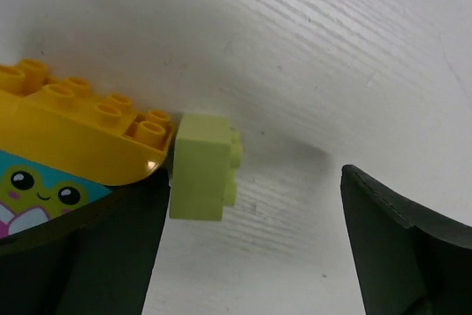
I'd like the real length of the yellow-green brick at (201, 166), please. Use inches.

1.6

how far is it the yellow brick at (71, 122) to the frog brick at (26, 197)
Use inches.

1.3

